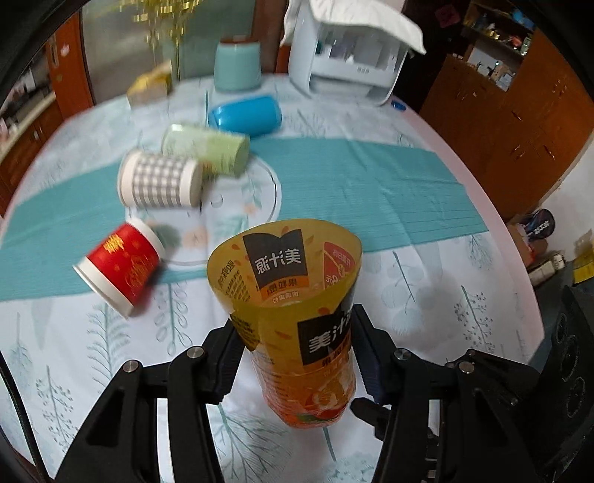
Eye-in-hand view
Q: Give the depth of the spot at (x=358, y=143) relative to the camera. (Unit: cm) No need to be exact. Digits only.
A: 37
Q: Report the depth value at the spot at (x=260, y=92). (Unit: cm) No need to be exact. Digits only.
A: 43
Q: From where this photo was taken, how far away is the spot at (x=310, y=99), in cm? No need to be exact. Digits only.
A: 45
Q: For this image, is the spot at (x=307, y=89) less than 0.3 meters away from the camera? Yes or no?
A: no
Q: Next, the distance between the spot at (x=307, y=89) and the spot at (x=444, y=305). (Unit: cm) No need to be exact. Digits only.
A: 50
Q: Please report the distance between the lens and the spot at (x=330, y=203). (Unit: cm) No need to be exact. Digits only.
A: 29
